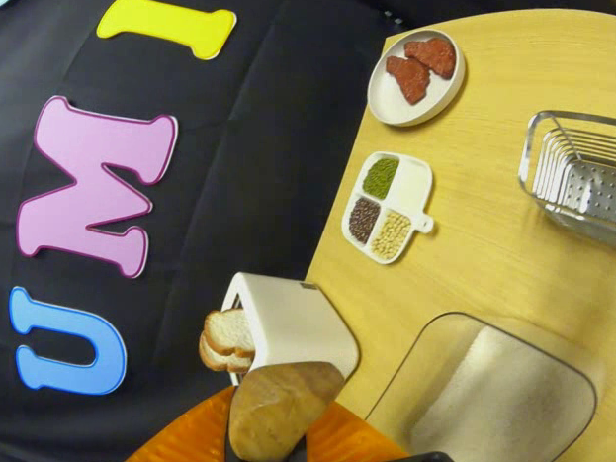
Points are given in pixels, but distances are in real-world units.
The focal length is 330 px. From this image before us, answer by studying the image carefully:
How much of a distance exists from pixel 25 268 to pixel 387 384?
0.711 metres

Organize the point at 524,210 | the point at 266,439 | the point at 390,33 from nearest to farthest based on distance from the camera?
the point at 266,439, the point at 524,210, the point at 390,33

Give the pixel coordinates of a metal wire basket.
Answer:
(591,180)

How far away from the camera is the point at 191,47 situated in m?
0.514

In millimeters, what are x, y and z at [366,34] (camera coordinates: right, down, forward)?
(170, -565, 654)

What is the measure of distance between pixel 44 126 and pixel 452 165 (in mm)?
702

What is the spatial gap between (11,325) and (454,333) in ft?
2.784

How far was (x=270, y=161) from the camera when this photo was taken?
24.75 inches

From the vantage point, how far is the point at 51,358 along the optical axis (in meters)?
0.505

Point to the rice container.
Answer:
[495, 402]

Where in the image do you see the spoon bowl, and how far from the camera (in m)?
(279, 408), 0.086 m

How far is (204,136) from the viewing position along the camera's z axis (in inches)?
22.36

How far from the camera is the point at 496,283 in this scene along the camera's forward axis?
0.892ft

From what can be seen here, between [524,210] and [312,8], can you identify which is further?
[312,8]

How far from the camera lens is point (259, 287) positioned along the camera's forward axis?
467mm

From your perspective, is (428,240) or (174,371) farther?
(174,371)

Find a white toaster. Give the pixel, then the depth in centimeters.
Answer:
(284, 328), 38.5 centimeters

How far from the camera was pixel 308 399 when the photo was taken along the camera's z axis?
9.0cm

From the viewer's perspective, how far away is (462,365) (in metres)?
0.271

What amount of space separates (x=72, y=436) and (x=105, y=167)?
2.766ft

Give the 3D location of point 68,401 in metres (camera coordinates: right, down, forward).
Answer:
(-0.604, 0.504, 0.535)
